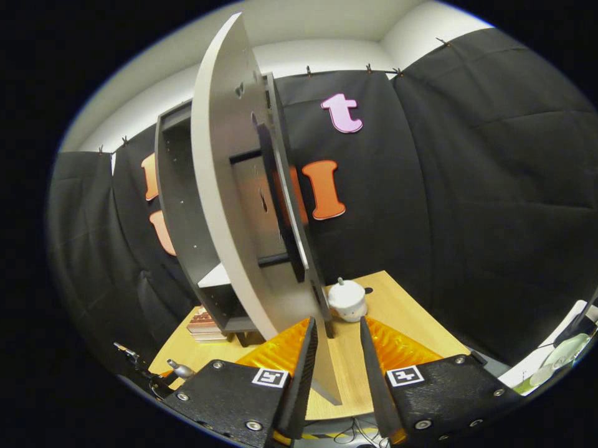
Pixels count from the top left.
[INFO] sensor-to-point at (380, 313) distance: 526 mm
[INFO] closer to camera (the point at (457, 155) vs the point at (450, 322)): the point at (457, 155)
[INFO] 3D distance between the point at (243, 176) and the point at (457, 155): 737 mm
